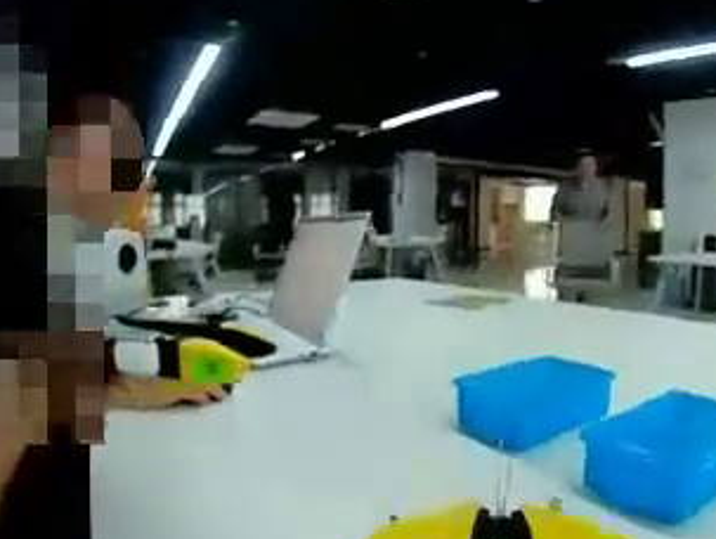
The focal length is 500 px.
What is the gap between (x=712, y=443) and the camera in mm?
372

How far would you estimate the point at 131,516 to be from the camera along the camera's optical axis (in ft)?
1.23

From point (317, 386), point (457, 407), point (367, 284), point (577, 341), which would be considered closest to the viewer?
point (457, 407)

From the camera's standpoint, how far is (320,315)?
0.90m

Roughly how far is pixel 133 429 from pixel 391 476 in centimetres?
34.7

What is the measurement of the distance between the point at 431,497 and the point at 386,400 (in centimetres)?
24.2

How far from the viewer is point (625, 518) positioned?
30.4 centimetres

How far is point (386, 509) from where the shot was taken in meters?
0.38

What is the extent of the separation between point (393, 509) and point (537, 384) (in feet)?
0.98

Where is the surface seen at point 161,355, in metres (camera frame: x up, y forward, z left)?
(-0.053, 0.305, 0.130)

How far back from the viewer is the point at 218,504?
398 millimetres

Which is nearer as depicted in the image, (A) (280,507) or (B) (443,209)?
(A) (280,507)

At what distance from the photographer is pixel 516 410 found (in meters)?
0.45

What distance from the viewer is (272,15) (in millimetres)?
3605

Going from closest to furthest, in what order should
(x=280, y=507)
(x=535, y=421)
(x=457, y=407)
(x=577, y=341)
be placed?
1. (x=280, y=507)
2. (x=535, y=421)
3. (x=457, y=407)
4. (x=577, y=341)

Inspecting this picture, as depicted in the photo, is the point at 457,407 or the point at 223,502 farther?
the point at 457,407

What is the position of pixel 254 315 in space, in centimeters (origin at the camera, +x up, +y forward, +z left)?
(-10.8, 119.5, 25.5)

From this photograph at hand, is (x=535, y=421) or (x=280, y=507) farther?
(x=535, y=421)

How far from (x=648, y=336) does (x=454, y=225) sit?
412.0 cm

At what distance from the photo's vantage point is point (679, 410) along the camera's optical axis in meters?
0.41

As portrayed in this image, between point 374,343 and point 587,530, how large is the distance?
32.72 inches

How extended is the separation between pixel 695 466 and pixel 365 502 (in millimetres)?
265

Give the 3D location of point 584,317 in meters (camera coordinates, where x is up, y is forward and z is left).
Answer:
(-0.103, 0.964, -0.470)
